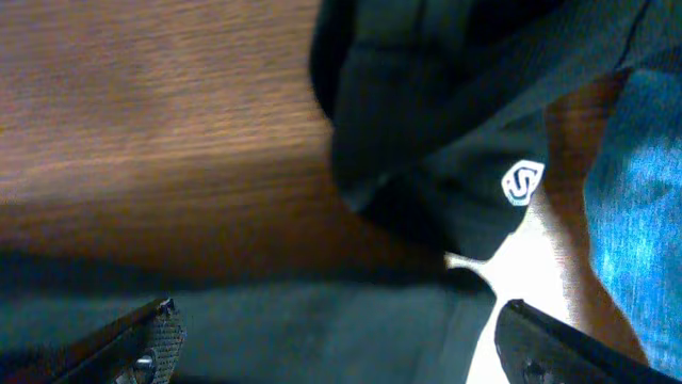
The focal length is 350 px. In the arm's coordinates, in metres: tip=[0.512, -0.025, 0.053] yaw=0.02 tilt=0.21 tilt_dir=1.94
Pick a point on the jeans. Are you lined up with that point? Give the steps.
Jeans: at (633, 186)
Going straight down, the gripper lands at: (348, 239)
Gap right in the picture ≈ 0.090 m
Gap up in the picture ≈ 0.033 m
Picture right, in the arm's axes = (cos(yaw), sin(yaw)) = (cos(0.02), sin(0.02)) = (1.000, 0.020)
Picture up, in the arm's axes = (-sin(yaw), cos(yaw)) = (-0.020, 1.000)
Move = gap right × picture right + gap up × picture up = 0.090 × (1.000, 0.020) + 0.033 × (-0.020, 1.000) = (0.089, 0.035) m
Goal = tip + move = (0.512, -0.025) + (0.089, 0.035) = (0.601, 0.010) m
Distance to move = √(0.089² + 0.035²) = 0.096 m
Lined up (within 0.02 m)? 0.096 ≥ 0.02, so no
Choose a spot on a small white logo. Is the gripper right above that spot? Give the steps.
Small white logo: at (522, 177)
Going straight down, the gripper lands at: (348, 239)
Gap right in the picture ≈ 0.063 m
Gap up in the picture ≈ 0.032 m
Picture right, in the arm's axes = (cos(yaw), sin(yaw)) = (cos(0.02), sin(0.02)) = (1.000, 0.020)
Picture up, in the arm's axes = (-sin(yaw), cos(yaw)) = (-0.020, 1.000)
Move = gap right × picture right + gap up × picture up = 0.063 × (1.000, 0.020) + 0.032 × (-0.020, 1.000) = (0.062, 0.033) m
Goal = tip + move = (0.512, -0.025) + (0.062, 0.033) = (0.574, 0.008) m
Distance to move = √(0.062² + 0.033²) = 0.070 m
Lined up (within 0.02 m)? 0.070 ≥ 0.02, so no
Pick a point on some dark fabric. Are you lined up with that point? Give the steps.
Dark fabric: at (439, 73)
Going straight down, the gripper lands at: (348, 239)
Gap right in the picture ≈ 0.031 m
Gap up in the picture ≈ 0.068 m
Picture right, in the arm's axes = (cos(yaw), sin(yaw)) = (cos(0.02), sin(0.02)) = (1.000, 0.020)
Picture up, in the arm's axes = (-sin(yaw), cos(yaw)) = (-0.020, 1.000)
Move = gap right × picture right + gap up × picture up = 0.031 × (1.000, 0.020) + 0.068 × (-0.020, 1.000) = (0.030, 0.069) m
Goal = tip + move = (0.512, -0.025) + (0.030, 0.069) = (0.542, 0.044) m
Distance to move = √(0.030² + 0.069²) = 0.075 m
Lined up (within 0.02 m)? 0.075 ≥ 0.02, so no
